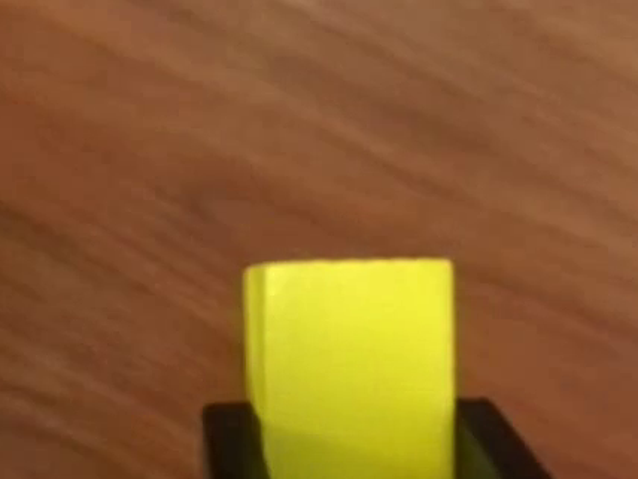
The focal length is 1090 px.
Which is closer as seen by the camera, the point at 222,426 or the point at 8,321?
the point at 222,426

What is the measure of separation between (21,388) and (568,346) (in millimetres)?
123

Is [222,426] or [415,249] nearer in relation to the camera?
[222,426]

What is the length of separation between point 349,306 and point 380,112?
0.284ft

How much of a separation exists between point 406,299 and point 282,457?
0.030 metres

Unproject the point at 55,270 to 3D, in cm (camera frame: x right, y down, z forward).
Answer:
(-6.0, 0.7, 24.4)

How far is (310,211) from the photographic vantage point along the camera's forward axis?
0.245 m

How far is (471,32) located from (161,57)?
66 mm

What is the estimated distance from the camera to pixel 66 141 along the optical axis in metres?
0.243

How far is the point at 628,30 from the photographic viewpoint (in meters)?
0.244

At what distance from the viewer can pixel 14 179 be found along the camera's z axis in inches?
9.56

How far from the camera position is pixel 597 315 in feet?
0.812

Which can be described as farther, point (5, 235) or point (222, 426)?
point (5, 235)

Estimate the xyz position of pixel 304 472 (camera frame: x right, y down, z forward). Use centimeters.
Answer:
(-0.2, 3.5, 16.1)

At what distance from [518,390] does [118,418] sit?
90 millimetres

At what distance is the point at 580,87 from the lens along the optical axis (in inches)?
9.61

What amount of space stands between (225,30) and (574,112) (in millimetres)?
76

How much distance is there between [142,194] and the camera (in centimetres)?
24.4

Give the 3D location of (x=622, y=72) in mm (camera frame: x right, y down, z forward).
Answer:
(62, -34, 244)

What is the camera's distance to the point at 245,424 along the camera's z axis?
15.5 centimetres

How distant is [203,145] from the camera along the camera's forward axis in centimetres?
24.3
